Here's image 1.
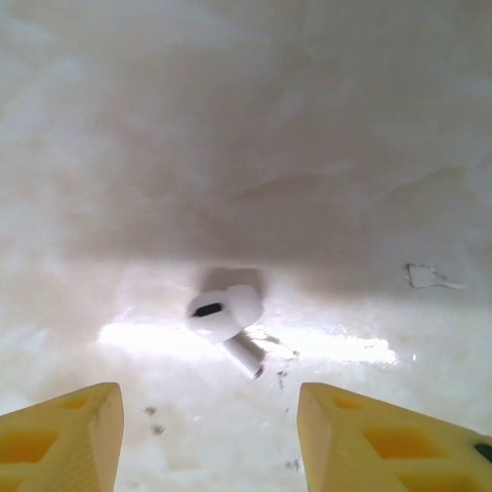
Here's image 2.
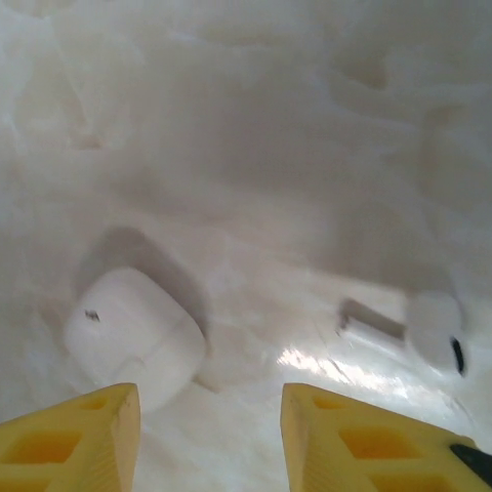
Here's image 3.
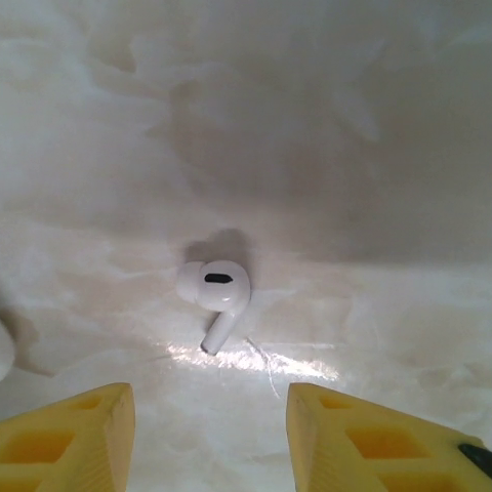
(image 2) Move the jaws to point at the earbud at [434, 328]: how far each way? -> 6.2 cm right and 0.4 cm up
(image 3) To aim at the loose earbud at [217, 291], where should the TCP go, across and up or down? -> 0.2 cm right and 1.1 cm up
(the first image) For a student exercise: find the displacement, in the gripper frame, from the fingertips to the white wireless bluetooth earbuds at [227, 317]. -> 0.5 cm right, 0.1 cm up and 3.2 cm forward
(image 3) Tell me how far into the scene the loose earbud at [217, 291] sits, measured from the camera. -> 11.7 cm
